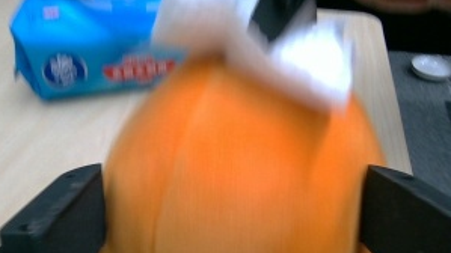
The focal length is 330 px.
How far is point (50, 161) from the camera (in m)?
0.241
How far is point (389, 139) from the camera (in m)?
0.245
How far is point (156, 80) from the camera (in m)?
0.286
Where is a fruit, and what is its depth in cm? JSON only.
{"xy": [231, 205], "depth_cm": 9.2}
